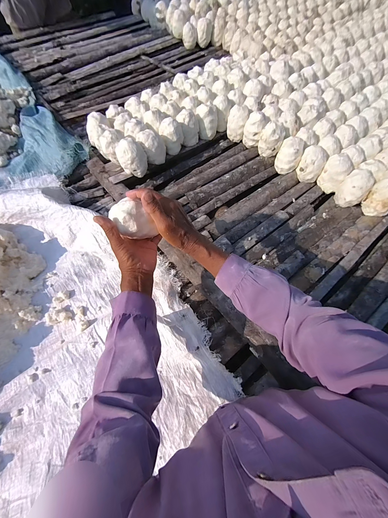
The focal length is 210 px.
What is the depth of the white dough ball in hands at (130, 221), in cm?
40.2
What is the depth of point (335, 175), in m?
0.665
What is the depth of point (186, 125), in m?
0.731
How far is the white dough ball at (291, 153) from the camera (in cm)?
74.2
